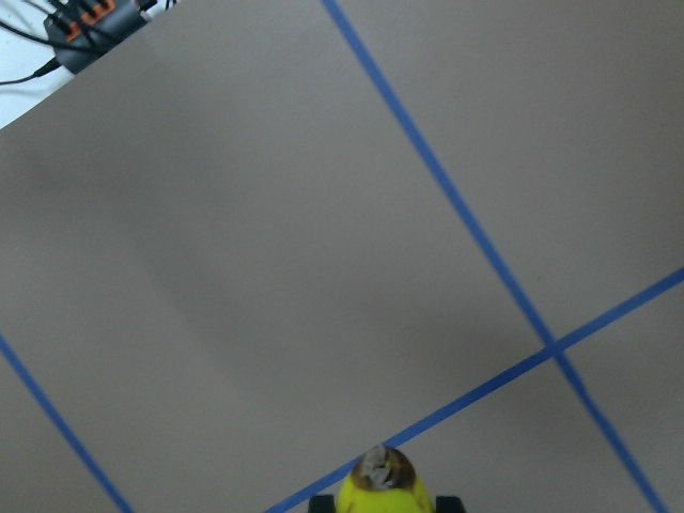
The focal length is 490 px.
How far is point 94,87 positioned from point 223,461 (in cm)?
33.3

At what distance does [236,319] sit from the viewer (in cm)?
41.6

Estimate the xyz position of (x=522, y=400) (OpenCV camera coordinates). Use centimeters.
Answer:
(14.7, 11.9, 40.2)

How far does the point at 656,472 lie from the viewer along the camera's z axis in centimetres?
40.7

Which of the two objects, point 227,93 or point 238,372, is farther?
point 238,372

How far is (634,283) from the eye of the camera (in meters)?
0.396

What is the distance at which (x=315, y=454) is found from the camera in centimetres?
42.2

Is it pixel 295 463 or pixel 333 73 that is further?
pixel 295 463

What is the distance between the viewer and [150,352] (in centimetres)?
42.4

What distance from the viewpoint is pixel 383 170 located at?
392mm

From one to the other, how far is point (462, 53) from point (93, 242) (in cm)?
33.6

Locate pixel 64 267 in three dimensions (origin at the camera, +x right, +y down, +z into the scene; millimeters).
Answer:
(-236, 11, 419)

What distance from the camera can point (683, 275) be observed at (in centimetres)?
37.7

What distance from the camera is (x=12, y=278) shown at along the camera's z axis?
1.389 ft

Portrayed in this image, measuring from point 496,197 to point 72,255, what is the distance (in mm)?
355

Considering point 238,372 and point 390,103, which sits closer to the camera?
point 390,103

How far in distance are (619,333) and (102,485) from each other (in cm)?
46.2

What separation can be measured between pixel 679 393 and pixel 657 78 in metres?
0.250

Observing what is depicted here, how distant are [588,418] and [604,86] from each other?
0.867 feet

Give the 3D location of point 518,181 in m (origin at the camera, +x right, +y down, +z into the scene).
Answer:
(0.139, -0.058, 0.388)

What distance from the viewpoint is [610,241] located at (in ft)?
1.282
